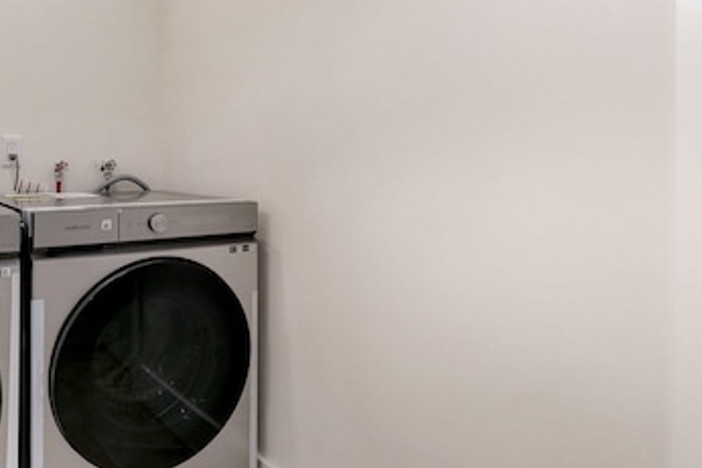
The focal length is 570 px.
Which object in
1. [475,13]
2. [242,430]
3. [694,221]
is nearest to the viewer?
[694,221]

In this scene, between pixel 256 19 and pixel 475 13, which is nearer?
pixel 475 13

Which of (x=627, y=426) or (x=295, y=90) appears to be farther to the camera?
(x=295, y=90)

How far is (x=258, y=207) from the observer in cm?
180

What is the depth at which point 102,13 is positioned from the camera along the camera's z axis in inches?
81.8

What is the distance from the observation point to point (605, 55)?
40.4 inches

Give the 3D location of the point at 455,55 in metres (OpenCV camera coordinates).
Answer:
(0.22, -0.39, 1.24)

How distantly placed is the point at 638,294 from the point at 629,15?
0.46m

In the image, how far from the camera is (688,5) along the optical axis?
3.02 feet

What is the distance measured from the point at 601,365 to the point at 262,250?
3.40 feet

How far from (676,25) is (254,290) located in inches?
49.5

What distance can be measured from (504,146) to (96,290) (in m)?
1.05

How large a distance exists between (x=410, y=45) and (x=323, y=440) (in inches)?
42.9

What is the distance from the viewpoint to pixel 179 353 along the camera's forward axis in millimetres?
1642

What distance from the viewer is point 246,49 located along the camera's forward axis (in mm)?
1814

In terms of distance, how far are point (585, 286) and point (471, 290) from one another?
0.77 ft

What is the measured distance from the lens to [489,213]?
122 centimetres

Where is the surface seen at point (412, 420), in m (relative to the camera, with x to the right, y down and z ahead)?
(0.13, 0.42, 1.42)

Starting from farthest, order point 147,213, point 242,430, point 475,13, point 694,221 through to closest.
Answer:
point 242,430 → point 147,213 → point 475,13 → point 694,221

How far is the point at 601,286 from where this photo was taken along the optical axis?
1.08 m

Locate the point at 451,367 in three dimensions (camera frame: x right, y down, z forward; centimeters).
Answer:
(20, 28, 132)

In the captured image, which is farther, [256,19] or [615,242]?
[256,19]

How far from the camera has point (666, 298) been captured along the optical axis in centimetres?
101
